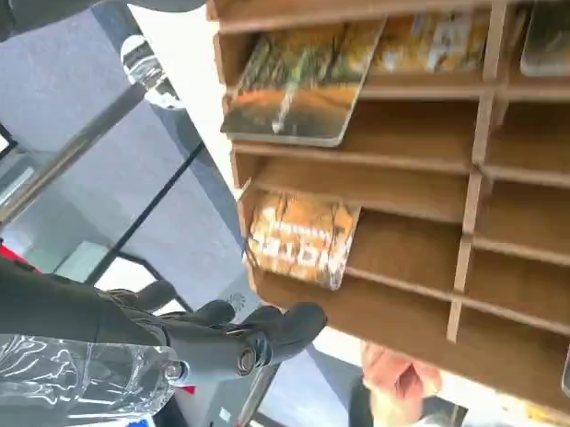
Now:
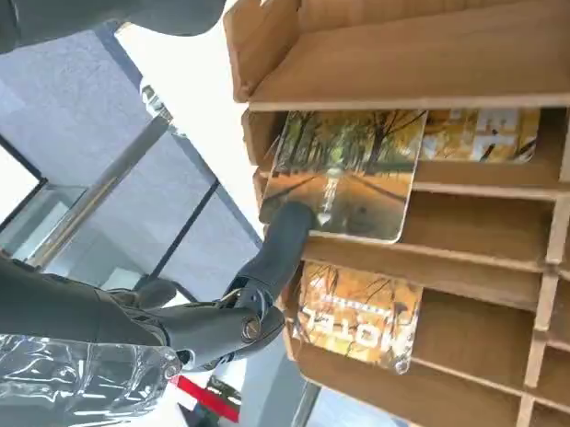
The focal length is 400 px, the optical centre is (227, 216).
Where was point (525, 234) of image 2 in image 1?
[455, 138]
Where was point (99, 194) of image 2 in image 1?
[69, 156]
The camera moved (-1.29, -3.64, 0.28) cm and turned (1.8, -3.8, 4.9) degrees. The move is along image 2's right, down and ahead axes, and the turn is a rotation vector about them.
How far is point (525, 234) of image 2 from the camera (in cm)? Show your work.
Same point in image 1: (455, 138)
Lens distortion: small
Corrected for the turn = (455, 138) rotated by (-1.8, 3.8, -4.9) degrees = (483, 127)
Parallax in y = 127 − 234 = -107 px
Pixels from centre = 127 − 216 = -89 px
Depth = (focal length × move down − pixels from centre × move ahead) / parallax = (400 × (-3.64) − (-89) × 0.28) / (-107) = (-1456 − (-24.92)) / (-107) = -1431.08 / (-107) = 13.4 cm
